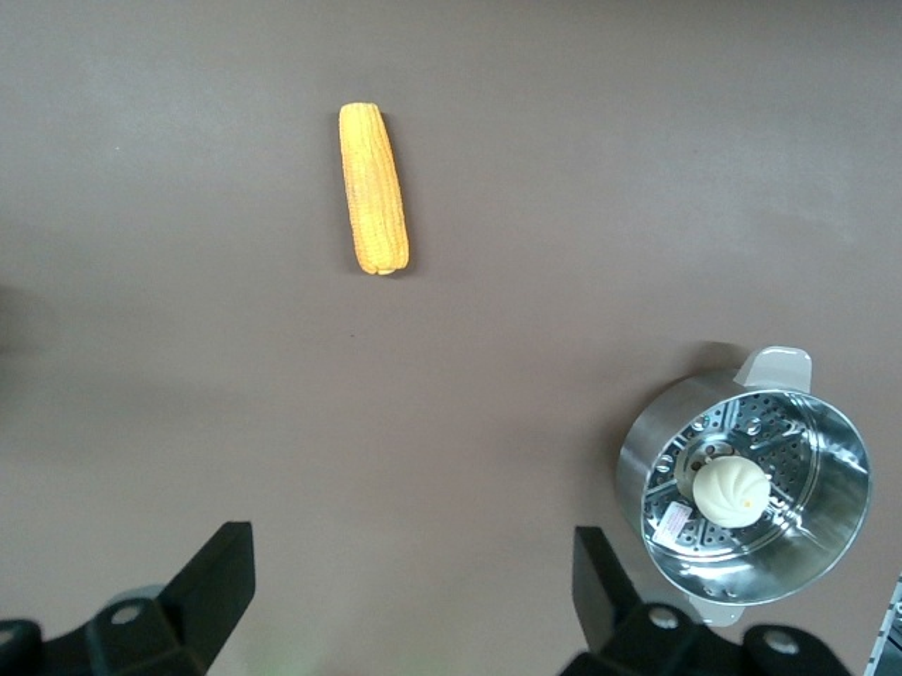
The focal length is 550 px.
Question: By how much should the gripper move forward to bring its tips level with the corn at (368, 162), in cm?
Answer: 34.5cm or so.

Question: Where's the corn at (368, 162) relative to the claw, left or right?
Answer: That's left.

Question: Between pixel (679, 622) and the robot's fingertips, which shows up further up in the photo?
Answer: The robot's fingertips are further up in the photo.

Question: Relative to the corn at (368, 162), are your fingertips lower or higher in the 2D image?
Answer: In the 2D image, the fingertips appear lower than the corn at (368, 162).

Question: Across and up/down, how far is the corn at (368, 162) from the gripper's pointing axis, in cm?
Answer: Shift 6.3cm to the left and 18.0cm up.

